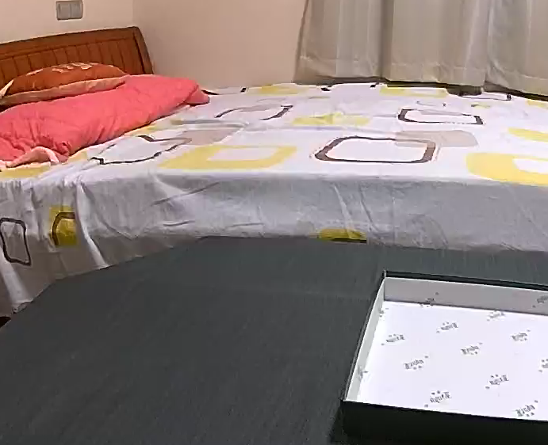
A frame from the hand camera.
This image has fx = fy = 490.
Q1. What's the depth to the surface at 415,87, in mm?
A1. 1929 mm

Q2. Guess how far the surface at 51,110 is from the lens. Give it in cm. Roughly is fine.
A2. 128 cm

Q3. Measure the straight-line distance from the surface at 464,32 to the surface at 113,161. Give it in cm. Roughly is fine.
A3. 146 cm

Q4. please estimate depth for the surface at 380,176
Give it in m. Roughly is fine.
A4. 0.72 m

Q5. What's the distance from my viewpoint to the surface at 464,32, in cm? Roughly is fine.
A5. 176 cm

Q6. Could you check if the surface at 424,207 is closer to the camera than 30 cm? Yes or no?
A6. no

